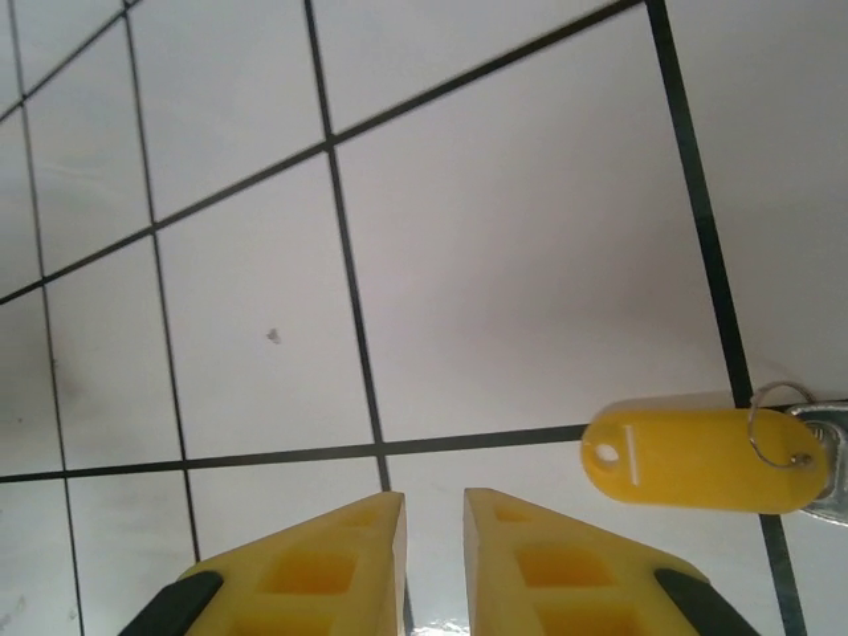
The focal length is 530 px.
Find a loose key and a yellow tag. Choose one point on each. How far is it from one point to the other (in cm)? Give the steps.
Loose key: pixel (832, 422), depth ≈ 10.5 cm
Yellow tag: pixel (689, 460), depth ≈ 11.5 cm
Difference across the image ≈ 2.6 cm
Depth difference = 11.5 − 10.5 = 1.0 cm
Distance = √(difference across the image² + depth difference²) = √(2.6² + 1.0²) = 2.8 cm
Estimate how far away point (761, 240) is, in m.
0.111
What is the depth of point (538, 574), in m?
0.070
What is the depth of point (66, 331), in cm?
26.0
